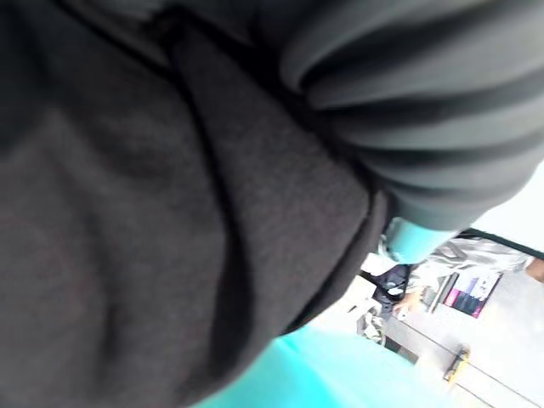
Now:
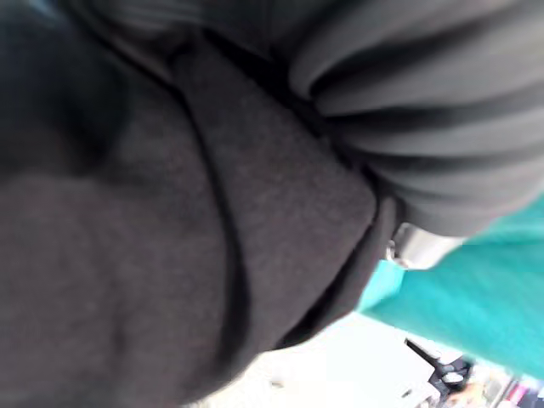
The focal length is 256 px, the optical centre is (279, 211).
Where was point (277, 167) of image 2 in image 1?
moved
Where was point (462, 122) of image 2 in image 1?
moved
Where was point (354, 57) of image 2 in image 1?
on the gripper
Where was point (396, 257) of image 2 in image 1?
on the gripper
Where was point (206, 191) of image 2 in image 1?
moved
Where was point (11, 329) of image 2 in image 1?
out of view
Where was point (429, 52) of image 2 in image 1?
on the gripper
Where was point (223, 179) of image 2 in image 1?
moved
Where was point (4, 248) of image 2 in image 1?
out of view
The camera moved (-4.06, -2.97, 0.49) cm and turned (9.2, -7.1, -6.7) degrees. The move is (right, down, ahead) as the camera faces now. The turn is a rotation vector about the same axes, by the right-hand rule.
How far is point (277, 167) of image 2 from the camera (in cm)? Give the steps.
In image 1: it moved, so can't triangulate
Depth: about 6.7 cm
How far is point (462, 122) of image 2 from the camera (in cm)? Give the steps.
In image 1: it moved, so can't triangulate
Depth: about 5.8 cm
